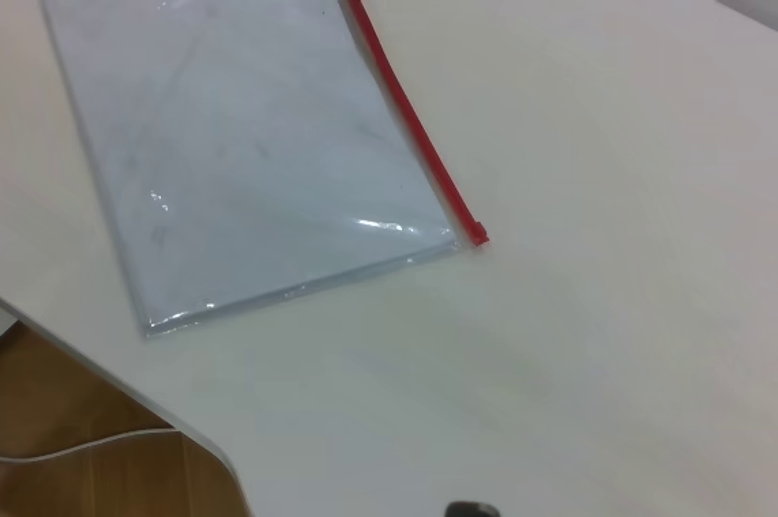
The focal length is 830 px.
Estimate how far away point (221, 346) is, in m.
0.510
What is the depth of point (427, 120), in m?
0.611
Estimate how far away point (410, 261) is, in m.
0.552
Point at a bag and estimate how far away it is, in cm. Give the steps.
Location: (245, 151)
Opposite edges: (93, 172), (397, 81)
Size in pixels = √((397 - 93)² + (172 - 81)²) = 317 px
Actual size ≈ 23.1 cm
Depth = focal length × actual size / size in pixels = 830 × 23.1 / 317 = 60.5 cm
